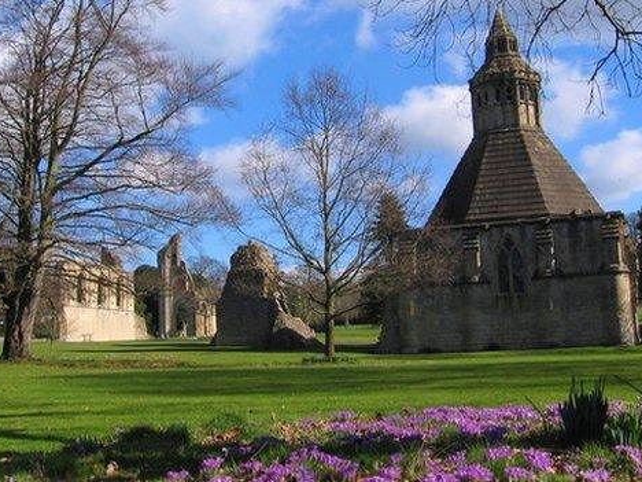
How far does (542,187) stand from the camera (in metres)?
45.4

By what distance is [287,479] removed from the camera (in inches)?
247

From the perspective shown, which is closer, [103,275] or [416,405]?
[416,405]

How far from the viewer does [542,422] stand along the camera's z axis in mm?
8444

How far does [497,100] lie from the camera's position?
49.3 meters

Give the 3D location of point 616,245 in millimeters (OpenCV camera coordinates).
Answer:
(13599, 190, 41861)

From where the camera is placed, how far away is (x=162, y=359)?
3198cm

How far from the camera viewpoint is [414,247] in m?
33.7

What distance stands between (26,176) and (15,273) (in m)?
3.16

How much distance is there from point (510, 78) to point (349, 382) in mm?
34811

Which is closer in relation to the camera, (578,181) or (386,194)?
(386,194)

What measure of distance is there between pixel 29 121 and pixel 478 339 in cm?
2419

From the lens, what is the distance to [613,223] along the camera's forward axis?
42.1 meters

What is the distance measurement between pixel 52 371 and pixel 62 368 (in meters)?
1.50

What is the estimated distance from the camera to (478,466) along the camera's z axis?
6.18 metres

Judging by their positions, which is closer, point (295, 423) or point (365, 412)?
point (295, 423)

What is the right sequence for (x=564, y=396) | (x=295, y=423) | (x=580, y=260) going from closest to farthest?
1. (x=295, y=423)
2. (x=564, y=396)
3. (x=580, y=260)

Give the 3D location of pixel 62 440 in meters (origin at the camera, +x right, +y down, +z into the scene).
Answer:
(-2.74, 2.11, 9.51)

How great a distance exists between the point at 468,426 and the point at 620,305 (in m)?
35.6

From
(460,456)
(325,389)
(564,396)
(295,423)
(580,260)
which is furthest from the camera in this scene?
(580,260)

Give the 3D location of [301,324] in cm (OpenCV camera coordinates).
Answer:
(-103, 433, 4674)

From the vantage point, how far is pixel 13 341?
96.6 ft

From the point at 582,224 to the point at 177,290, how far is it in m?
19.7
